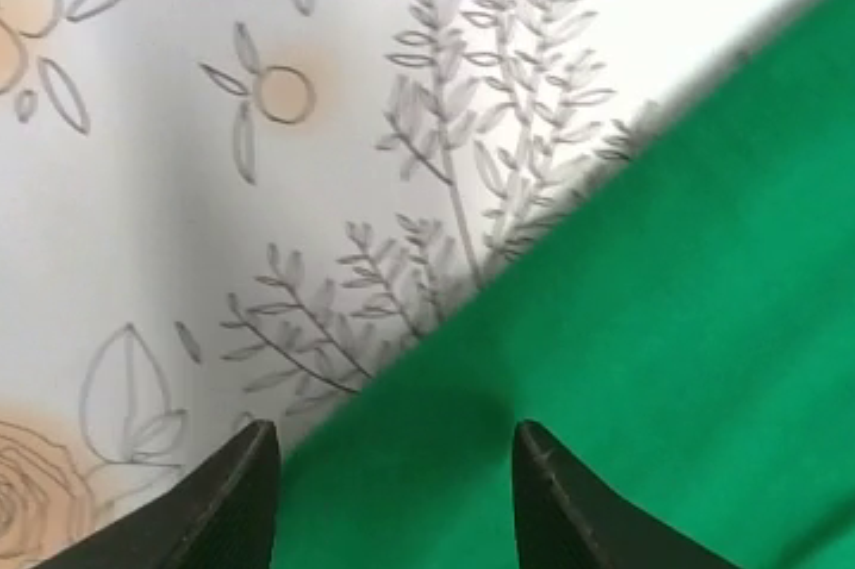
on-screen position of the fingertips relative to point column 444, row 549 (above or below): above
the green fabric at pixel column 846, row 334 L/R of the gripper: right
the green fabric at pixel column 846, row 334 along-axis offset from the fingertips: 2 cm
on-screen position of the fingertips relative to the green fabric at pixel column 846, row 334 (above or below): below
